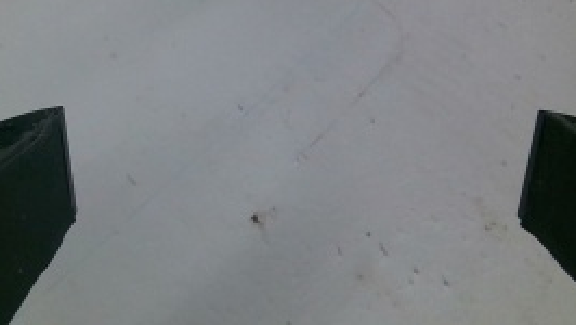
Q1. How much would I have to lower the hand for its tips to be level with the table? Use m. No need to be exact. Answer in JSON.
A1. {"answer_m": 0.10}

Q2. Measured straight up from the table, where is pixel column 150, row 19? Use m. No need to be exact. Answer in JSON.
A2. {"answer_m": 0.00}

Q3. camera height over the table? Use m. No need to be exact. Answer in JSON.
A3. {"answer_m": 0.20}

